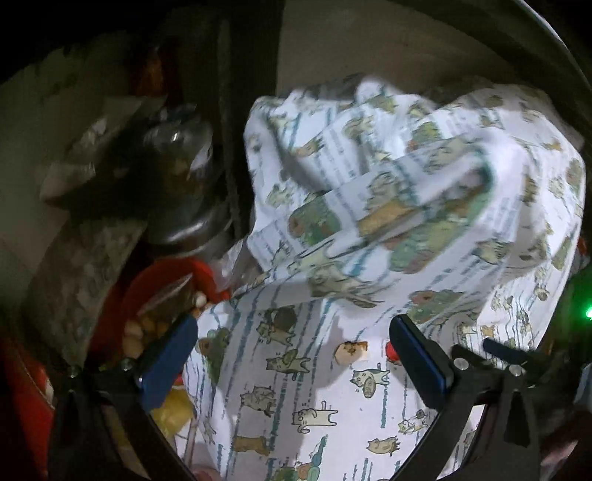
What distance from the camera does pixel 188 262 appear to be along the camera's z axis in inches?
15.94

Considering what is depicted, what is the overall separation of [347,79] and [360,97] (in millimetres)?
128

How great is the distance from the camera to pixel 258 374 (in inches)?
8.91

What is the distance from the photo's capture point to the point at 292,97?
0.290 m

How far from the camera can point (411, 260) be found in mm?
120

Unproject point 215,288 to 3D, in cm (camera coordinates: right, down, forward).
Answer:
(-14.4, 7.2, 39.9)

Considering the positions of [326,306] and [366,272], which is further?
[326,306]

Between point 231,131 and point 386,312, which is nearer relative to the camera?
point 386,312

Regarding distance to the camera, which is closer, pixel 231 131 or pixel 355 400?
pixel 355 400

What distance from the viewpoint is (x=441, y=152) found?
11.6cm

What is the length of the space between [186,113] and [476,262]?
345mm

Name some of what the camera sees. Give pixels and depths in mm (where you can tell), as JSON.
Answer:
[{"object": "red bowl", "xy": [148, 281], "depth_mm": 388}, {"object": "pale food scrap", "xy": [352, 350], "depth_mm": 251}, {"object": "metal vessel", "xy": [192, 226]}]

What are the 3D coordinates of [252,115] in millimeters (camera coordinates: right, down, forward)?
(-63, -201, 296)

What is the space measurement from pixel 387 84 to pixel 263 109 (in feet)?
0.639

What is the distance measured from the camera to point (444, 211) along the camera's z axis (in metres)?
0.106

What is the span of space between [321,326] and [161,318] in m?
0.331

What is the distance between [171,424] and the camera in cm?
26.8

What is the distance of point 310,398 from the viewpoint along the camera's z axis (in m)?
0.218
